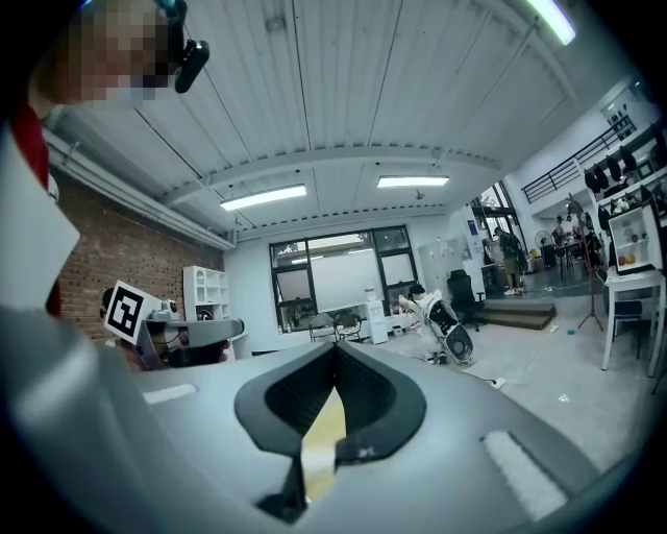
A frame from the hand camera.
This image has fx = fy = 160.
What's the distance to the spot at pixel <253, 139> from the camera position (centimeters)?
127.4 cm

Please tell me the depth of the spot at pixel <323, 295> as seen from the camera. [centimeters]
347.6 cm

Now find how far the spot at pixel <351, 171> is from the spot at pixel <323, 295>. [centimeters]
256.5 cm

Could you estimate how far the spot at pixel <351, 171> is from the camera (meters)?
2.099 m

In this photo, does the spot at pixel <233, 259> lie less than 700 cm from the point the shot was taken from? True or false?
true

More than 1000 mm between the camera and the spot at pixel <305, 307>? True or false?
true

